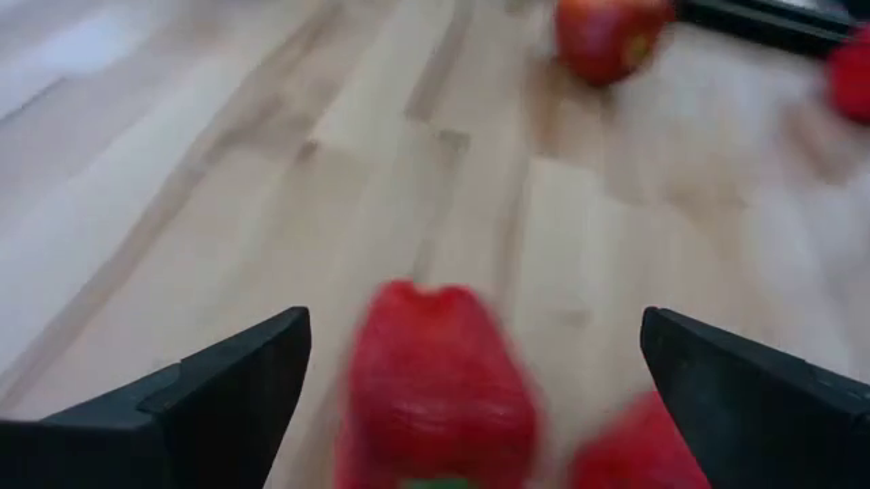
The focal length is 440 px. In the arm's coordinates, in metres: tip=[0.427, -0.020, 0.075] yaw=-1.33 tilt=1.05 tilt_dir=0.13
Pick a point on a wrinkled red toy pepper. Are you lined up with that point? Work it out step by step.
Wrinkled red toy pepper: pixel (439, 416)
Where the gripper would land if it went straight down: (461, 361)
Error right in the picture ≈ -0.007 m
Error up in the picture ≈ -0.015 m
Picture right, in the arm's axes = (cos(yaw), sin(yaw)) = (cos(-1.33), sin(-1.33)) = (0.238, -0.971)
Picture up, in the arm's axes = (-sin(yaw), cos(yaw)) = (0.971, 0.238)
Move = error right × picture right + error up × picture up = -0.007 × (0.238, -0.971) + (-0.015) × (0.971, 0.238) = (-0.016, 0.003) m
Target = tip + move = (0.427, -0.020) + (-0.016, 0.003) = (0.411, -0.017) m
Distance to move = √((-0.016)² + 0.003²) = 0.016 m
Lined up (within 0.02 m)? 0.016 < 0.02, so yes
